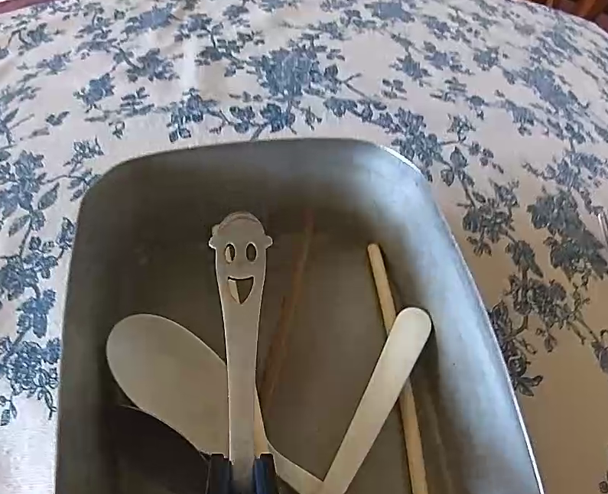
nearer item, the point at column 196, row 90 vs the point at column 43, row 195: The point at column 43, row 195.
the point at column 56, row 448 distance from lens: 0.094 metres.
depth order the point at column 424, row 5 vs the point at column 544, row 141 - farther: The point at column 424, row 5.
distance between the point at column 56, row 448 and the point at column 544, row 141: 0.341 metres.
depth of the point at column 354, row 43: 0.371 metres.
the point at column 364, row 17 depth estimate: 0.418 metres.
